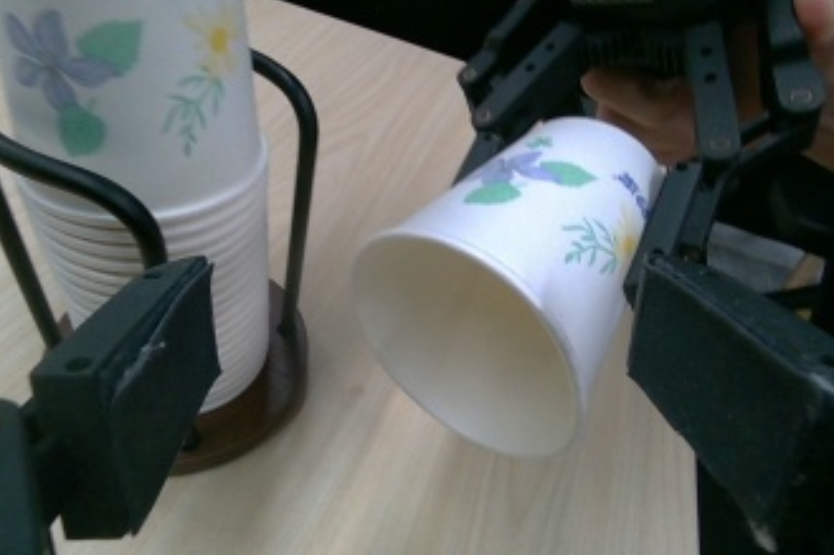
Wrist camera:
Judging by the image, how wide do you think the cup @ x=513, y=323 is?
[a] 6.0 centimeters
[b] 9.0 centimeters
[a]
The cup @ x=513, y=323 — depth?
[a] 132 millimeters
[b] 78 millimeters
[a]
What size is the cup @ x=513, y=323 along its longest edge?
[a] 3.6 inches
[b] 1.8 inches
[a]
